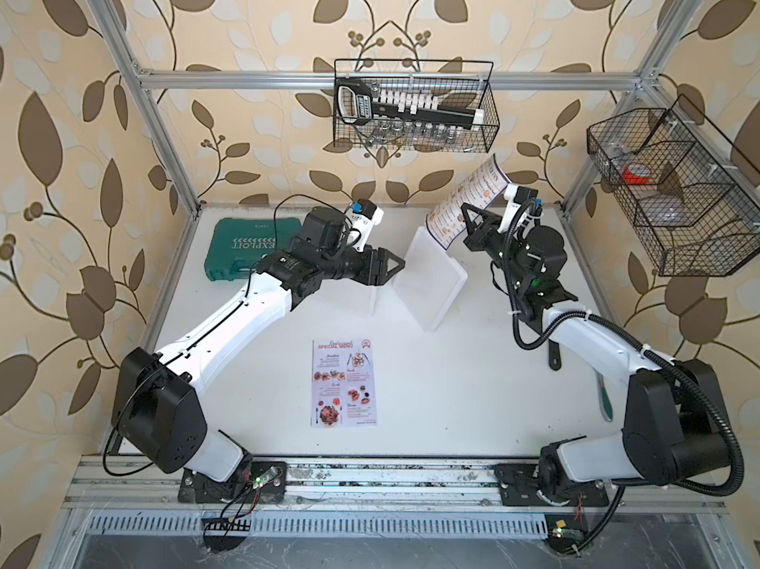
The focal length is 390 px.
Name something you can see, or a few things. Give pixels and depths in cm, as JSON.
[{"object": "black tool in basket", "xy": [356, 104], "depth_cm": 86.9}, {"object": "pink special menu sheet", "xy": [342, 384], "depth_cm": 88.1}, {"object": "red object in basket", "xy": [633, 173], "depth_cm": 82.0}]
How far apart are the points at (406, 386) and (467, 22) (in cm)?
80.5
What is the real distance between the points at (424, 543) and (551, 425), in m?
0.346
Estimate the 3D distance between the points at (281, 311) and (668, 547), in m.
0.797
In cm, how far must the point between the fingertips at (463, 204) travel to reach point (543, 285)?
22.3
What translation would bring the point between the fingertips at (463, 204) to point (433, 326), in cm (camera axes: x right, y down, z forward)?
-3.6, 27.5, 13.5
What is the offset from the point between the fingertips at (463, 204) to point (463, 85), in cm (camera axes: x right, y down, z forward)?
3.2, -29.3, 12.2
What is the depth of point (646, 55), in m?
0.889
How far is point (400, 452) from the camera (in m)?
0.795
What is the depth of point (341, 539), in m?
0.700
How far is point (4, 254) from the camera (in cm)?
61.1
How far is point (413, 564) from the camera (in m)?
0.677
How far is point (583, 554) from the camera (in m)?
0.684
